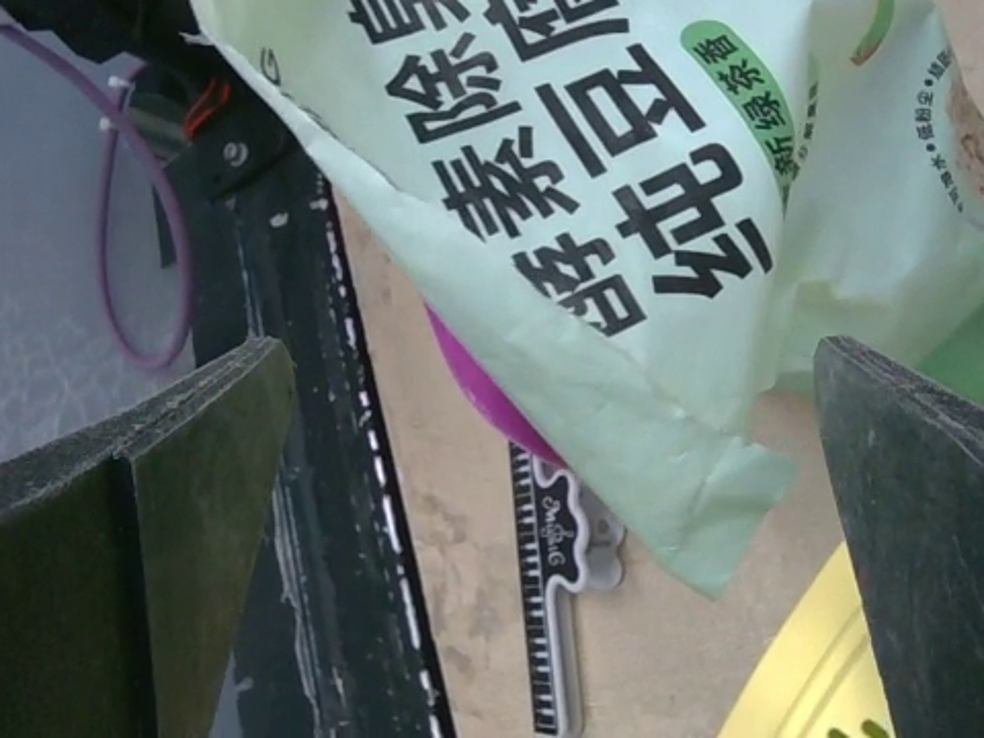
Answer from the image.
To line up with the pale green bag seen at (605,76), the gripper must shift right.
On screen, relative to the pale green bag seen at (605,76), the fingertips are lower.
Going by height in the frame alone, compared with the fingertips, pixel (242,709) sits lower.
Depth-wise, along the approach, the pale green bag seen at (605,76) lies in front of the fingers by 0.058 meters.
